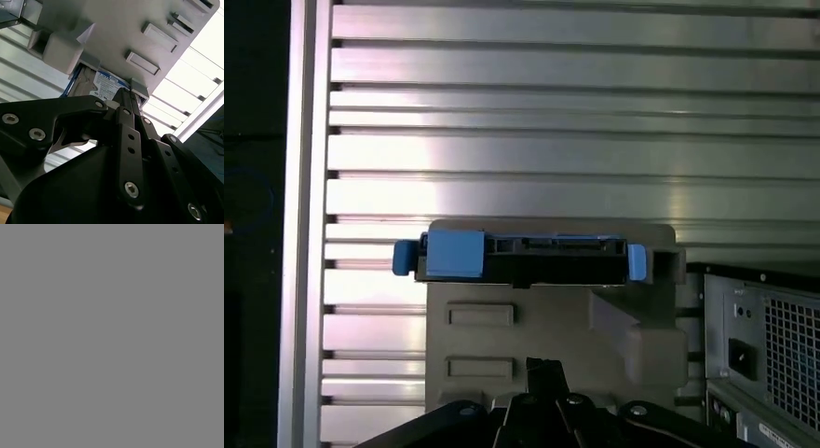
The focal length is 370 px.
How far back from the lens is point (328, 93)?
Point (328, 93) sits about 13 inches away.

Tell me the distance between the holder at (530, 327) and the disk at (523, 258).
About 6 inches apart.

Please report the distance between the lens and the holder at (530, 327).
Its depth is about 12 inches.

Based on this photo, what's the distance between point (328, 93) and point (770, 363)?
Roughly 16 inches in a straight line.

Tell me the distance between the camera and the disk at (523, 258).
The camera is 7 inches from the disk at (523, 258).

Camera-to-point (512, 222) range?
Close to 13 inches.

